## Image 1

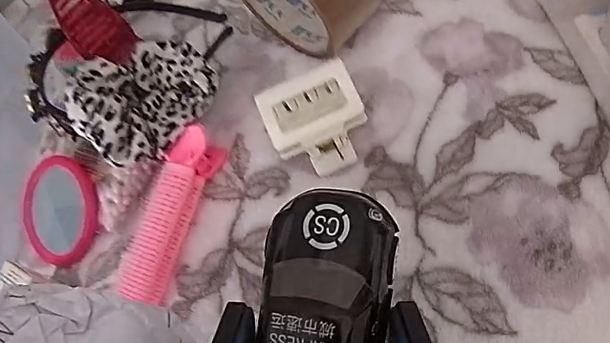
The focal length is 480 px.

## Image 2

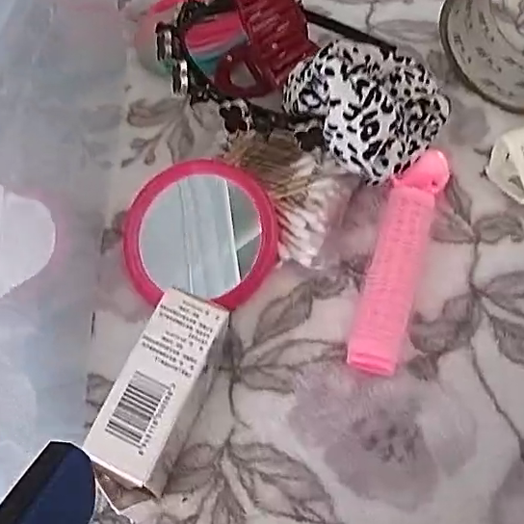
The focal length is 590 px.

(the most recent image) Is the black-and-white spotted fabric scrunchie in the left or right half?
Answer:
Right.
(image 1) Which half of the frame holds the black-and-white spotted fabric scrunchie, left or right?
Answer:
Left.
